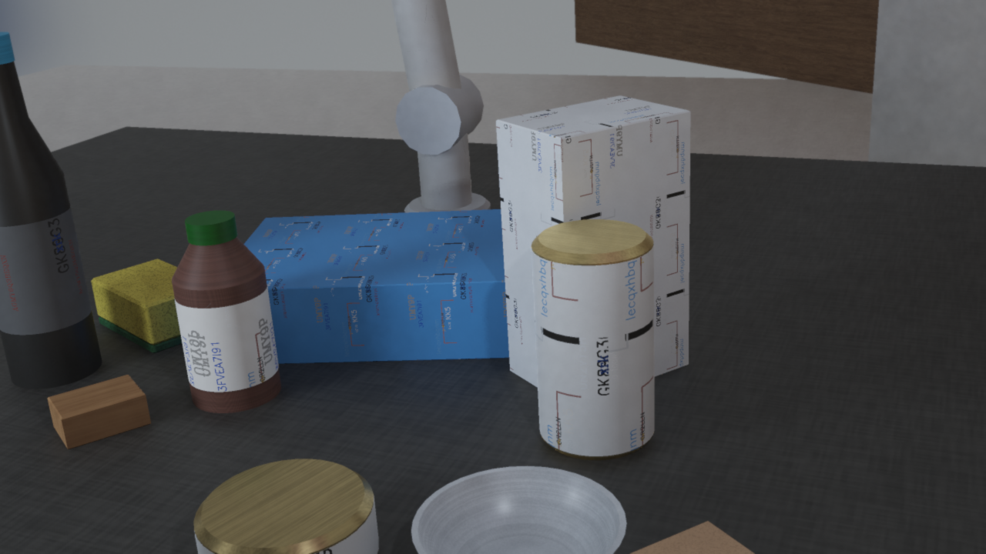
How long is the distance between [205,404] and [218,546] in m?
0.208

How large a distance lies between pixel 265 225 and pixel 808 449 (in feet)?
1.503

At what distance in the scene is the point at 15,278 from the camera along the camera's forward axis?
70.2 cm

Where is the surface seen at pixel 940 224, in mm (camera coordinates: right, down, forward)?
(387, -46, 938)

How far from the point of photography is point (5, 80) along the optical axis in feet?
2.222

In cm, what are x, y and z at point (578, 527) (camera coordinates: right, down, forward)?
(4.1, 12.1, 52.4)

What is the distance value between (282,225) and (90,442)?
0.840ft

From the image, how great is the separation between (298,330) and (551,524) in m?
0.272

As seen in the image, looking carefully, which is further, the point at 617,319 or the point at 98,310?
the point at 98,310

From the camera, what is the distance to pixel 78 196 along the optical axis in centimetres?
118.4

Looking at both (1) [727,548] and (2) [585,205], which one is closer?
(1) [727,548]

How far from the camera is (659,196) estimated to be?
65.3 centimetres

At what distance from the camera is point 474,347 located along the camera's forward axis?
2.400 feet

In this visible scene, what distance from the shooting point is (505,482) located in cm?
54.2

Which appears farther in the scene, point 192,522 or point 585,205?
point 585,205

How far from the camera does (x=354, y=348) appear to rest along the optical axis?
29.02 inches

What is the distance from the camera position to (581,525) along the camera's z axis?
0.523 meters
